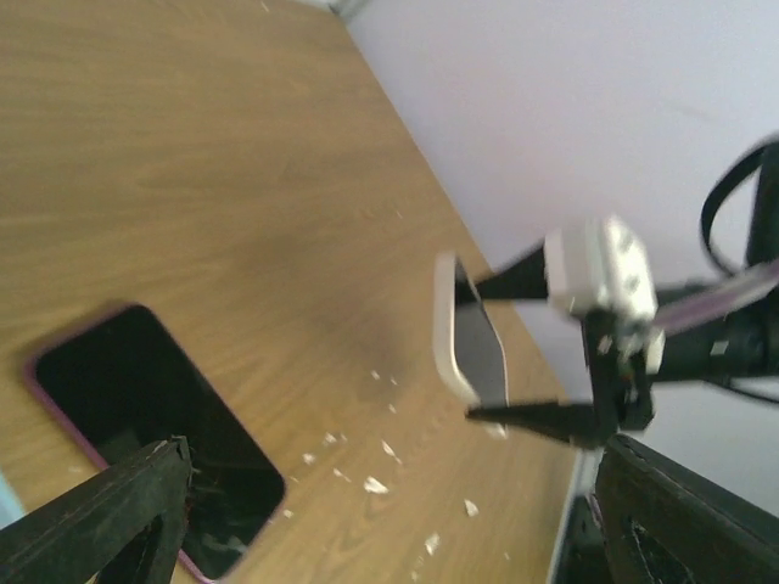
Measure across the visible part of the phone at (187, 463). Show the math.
Real size ≈ 14.3 cm
Edge pixels: (76, 333), (253, 539)
Size in pixels = √((253 − 76)² + (539 − 333)²) = 272 px
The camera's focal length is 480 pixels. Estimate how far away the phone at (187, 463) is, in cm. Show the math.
Depth = focal length × real size / size in pixels = 480 × 14.3 / 272 = 25.2 cm
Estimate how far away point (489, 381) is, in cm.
30.6
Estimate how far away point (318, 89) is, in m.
0.541
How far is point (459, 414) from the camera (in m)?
0.473
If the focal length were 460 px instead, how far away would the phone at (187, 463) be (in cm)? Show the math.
Depth = focal length × real size / size in pixels = 460 × 14.3 / 272 = 24.2 cm
